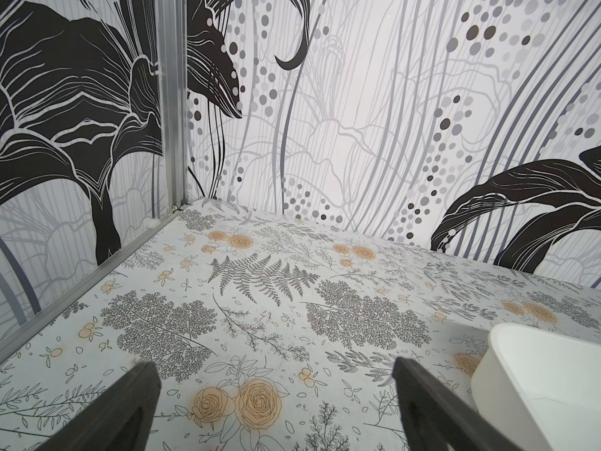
Query: Along the approach direction, how far must the gripper still advance to reach the white storage box near [550, 382]?
A. 98 mm
B. 51 mm
Result: A
Query: How much do I need to move up or down, in my own frame, to center the gripper on the white storage box near [550, 382]?
A. down 158 mm
B. up 158 mm
Result: A
Query: How far is the white storage box near [550, 382] displaced sideways from the gripper fingers?
A. left 283 mm
B. right 283 mm
Result: B
